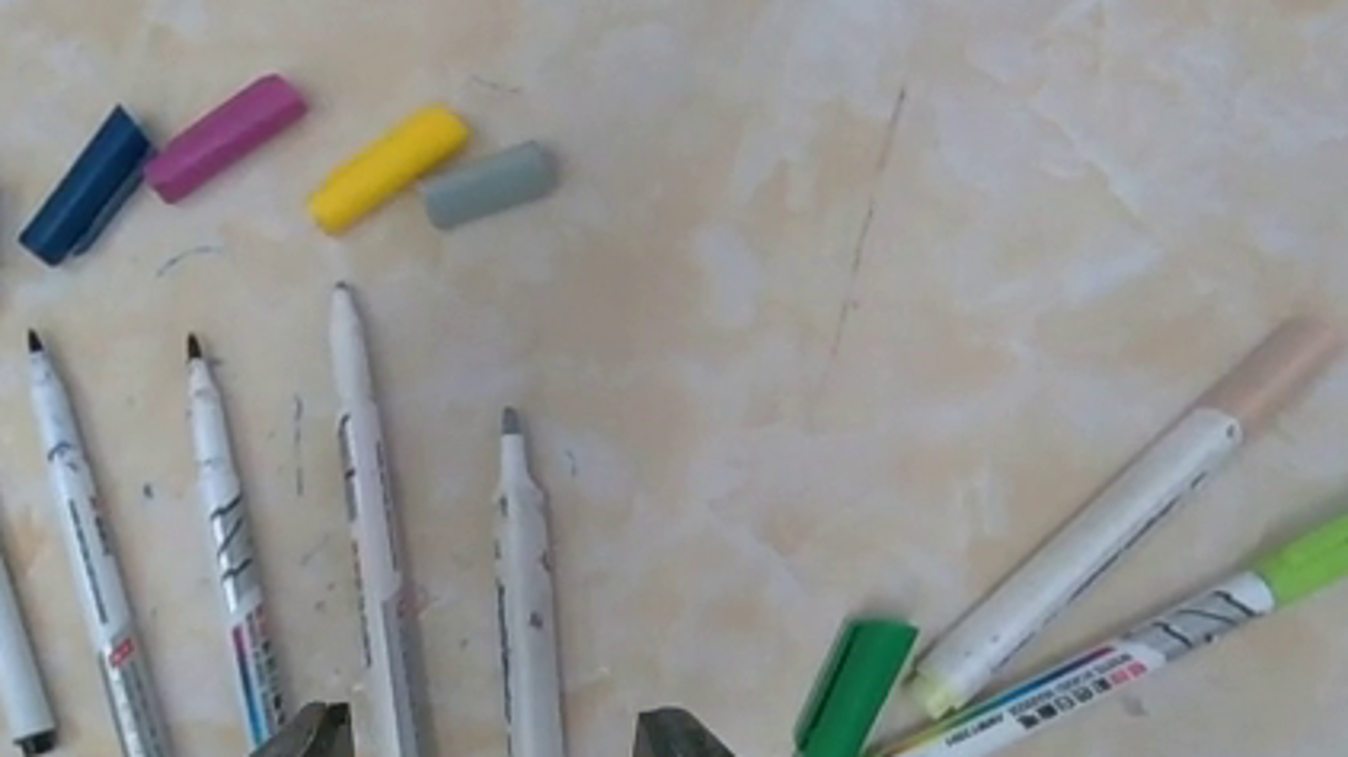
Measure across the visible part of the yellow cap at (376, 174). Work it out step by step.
Actual size ≈ 4.1 cm
Edge pixels: (314, 219), (454, 119)
Size in the image = √((454 − 314)² + (219 − 119)²) = 172 px
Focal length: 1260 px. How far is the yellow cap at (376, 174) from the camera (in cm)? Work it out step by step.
Depth = focal length × actual size ÷ size in the image = 1260 × 4.1 ÷ 172 = 30.0 cm
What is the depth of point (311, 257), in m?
0.307
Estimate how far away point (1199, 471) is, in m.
0.276
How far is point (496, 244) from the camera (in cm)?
30.3
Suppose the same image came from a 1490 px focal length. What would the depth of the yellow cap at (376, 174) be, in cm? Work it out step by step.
Depth = focal length × actual size ÷ size in the image = 1490 × 4.1 ÷ 172 = 35.5 cm
